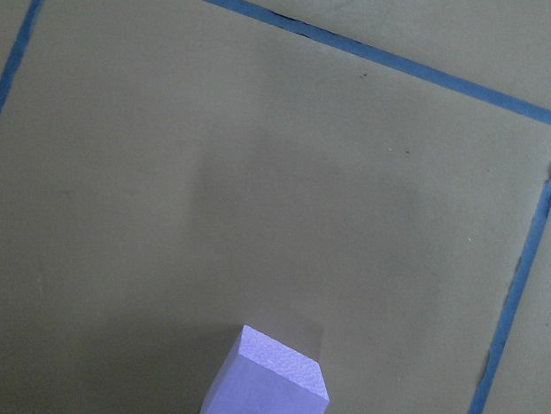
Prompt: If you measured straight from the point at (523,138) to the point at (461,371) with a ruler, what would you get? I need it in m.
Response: It's about 0.180m.

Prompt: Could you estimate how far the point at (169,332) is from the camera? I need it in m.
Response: The point at (169,332) sits about 0.298m away.

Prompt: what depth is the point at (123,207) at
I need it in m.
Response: Depth: 0.300m.

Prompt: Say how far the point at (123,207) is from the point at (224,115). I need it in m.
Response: Looks like 0.100m.

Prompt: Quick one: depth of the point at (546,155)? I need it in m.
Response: The camera is 0.308m from the point at (546,155).

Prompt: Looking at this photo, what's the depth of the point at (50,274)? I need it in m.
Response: Approximately 0.297m.

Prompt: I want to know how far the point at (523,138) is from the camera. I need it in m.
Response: Looks like 0.308m.

